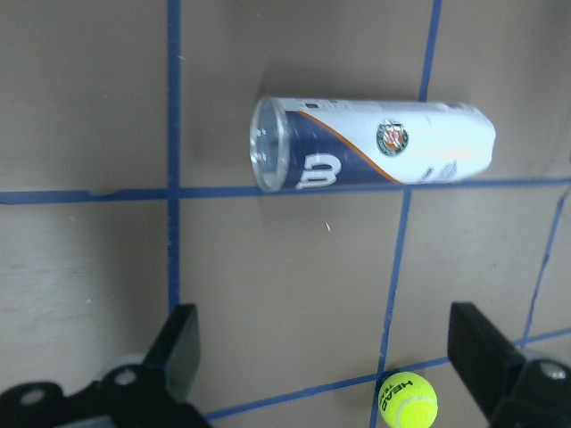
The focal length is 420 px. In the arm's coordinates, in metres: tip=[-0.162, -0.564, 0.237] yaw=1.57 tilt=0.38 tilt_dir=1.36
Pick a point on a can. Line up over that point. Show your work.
Can: pixel (308, 143)
Where the gripper would land: (216, 189)
Error right in the picture ≈ 0.057 m
Error up in the picture ≈ 0.045 m
Picture right, in the arm's axes = (cos(yaw), sin(yaw)) = (cos(1.57), sin(1.57)) = (0.001, 1.000)
Picture up, in the arm's axes = (-sin(yaw), cos(yaw)) = (-1.000, 0.001)
Move = error right × picture right + error up × picture up = 0.057 × (0.001, 1.000) + 0.045 × (-1.000, 0.001) = (-0.045, 0.057) m
Goal = tip + move = (-0.162, -0.564) + (-0.045, 0.057) = (-0.207, -0.507) m
Distance to move = √((-0.045)² + 0.057²) = 0.073 m
Already lined up (within 0.02 m)? 0.073 ≥ 0.02, so no
